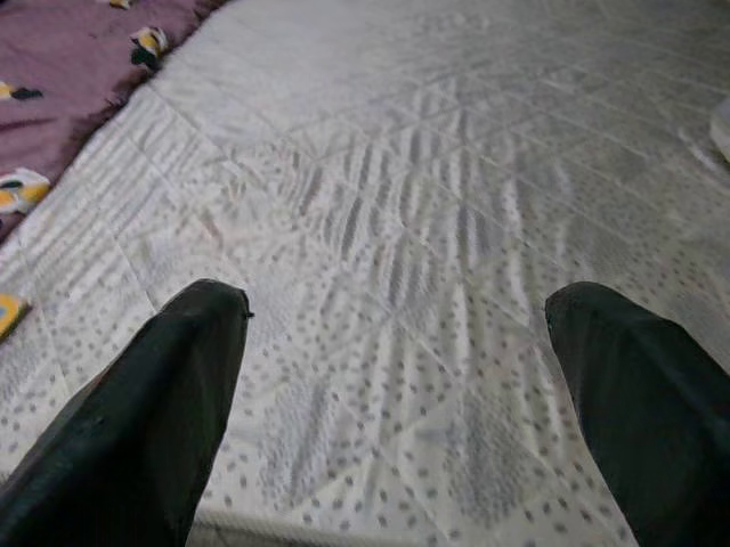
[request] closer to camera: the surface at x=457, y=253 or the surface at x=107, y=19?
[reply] the surface at x=457, y=253
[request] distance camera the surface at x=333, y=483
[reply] around 14.5 inches
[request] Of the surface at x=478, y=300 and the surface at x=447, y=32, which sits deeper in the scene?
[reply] the surface at x=447, y=32
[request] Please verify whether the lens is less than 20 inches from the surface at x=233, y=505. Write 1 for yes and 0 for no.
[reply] 1
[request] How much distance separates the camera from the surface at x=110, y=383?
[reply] around 2.4 inches
